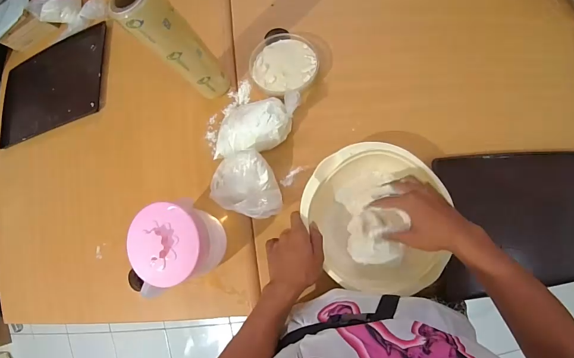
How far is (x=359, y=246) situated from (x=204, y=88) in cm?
37.9

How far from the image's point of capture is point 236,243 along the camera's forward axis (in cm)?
62.6

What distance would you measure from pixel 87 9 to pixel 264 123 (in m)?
0.555

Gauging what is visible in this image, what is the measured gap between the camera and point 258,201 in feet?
1.774

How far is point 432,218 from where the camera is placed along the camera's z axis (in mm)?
432

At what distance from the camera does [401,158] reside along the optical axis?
54.2 centimetres

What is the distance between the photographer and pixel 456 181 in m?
0.982

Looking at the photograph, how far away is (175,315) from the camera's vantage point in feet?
2.045

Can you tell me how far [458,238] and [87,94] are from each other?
77.8cm

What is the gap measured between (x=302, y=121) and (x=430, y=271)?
328 millimetres

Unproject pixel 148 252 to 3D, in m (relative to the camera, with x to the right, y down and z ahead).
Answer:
(-0.193, 0.097, 0.475)

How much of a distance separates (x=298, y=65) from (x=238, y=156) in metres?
0.197

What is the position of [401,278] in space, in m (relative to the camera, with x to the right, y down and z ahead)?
(0.179, 0.151, 0.534)

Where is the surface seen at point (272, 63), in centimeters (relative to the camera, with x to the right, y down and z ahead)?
(-2.6, -20.8, 63.1)

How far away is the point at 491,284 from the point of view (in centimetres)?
36.2

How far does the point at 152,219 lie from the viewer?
0.486m

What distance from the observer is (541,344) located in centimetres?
29.9
